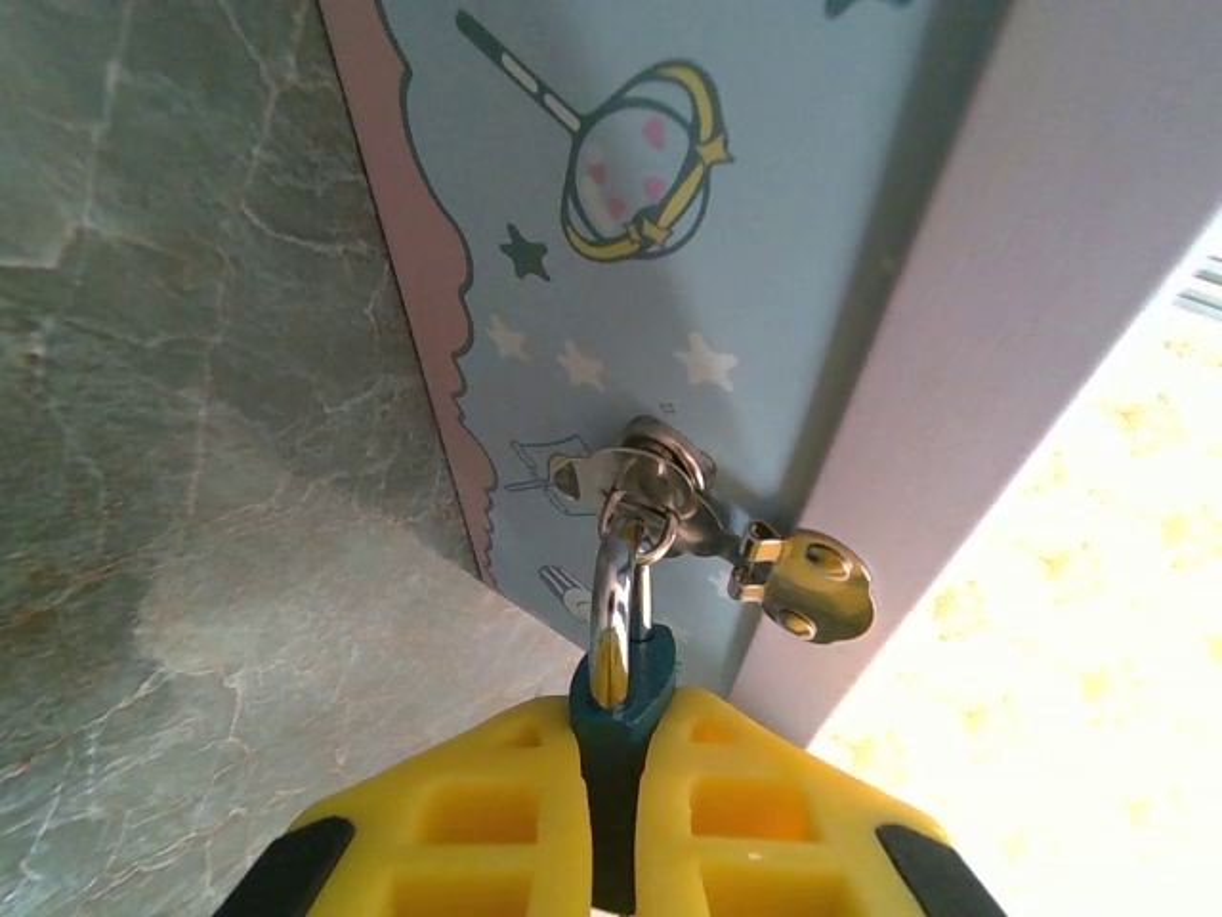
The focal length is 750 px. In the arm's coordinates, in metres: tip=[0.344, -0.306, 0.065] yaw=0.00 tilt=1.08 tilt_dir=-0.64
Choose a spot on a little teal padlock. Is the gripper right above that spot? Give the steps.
Little teal padlock: pixel (627, 671)
Going straight down, the gripper lands at: (316, 538)
Gap right in the picture ≈ 0.003 m
Gap up in the picture ≈ 0.020 m, after correcting for the viewing angle (in raw pixels, the point is below the landing spot)
Picture right, in the arm's axes = (cos(yaw), sin(yaw)) = (cos(0.00), sin(0.00)) = (1.000, 0.000)
Picture up, in the arm's axes = (-sin(yaw), cos(yaw)) = (0.000, 1.000)
Move = gap right · picture right + gap up · picture up = 0.003 · (1.000, 0.000) + 0.020 · (0.000, 1.000) = (0.003, 0.020) m
New position = tip + move = (0.344, -0.306) + (0.003, 0.020) = (0.347, -0.286) m
Distance to move = √(0.003² + 0.020²) = 0.02022 m
Lined up (within 0.02 m)? 0.02022 ≥ 0.02, so no
